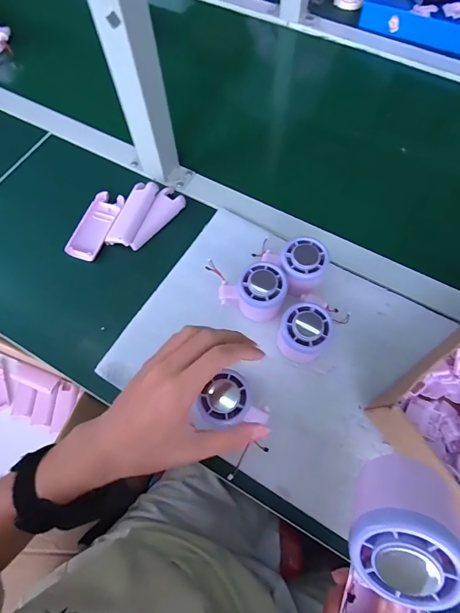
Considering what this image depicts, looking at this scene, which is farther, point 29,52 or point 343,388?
point 29,52

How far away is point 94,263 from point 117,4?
0.28 meters

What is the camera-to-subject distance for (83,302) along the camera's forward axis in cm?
46.8

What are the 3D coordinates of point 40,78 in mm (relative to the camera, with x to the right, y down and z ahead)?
(-854, -1031, 1614)

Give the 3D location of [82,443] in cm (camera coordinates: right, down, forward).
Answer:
(-12.0, 11.1, 29.1)

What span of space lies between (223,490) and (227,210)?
401 mm

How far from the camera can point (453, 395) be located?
0.39 metres

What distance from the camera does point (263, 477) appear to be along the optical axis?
1.225ft

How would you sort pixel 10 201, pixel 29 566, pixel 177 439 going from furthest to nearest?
pixel 10 201
pixel 29 566
pixel 177 439

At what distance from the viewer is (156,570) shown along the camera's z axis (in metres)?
0.37

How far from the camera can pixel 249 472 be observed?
37.5cm

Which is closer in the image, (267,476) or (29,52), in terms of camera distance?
(267,476)

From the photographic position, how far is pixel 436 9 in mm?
669

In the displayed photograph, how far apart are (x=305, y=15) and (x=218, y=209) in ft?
1.57

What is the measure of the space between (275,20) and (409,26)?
0.25 m

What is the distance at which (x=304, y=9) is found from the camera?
2.204ft

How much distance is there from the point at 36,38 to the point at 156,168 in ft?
4.92

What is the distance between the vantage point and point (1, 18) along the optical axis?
1355 millimetres

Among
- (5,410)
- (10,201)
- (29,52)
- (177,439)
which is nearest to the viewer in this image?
(177,439)

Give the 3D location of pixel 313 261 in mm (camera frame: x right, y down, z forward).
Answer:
(96, -52, 409)

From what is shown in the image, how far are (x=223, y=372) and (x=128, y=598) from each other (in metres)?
0.21

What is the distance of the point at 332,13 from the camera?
2.351 feet
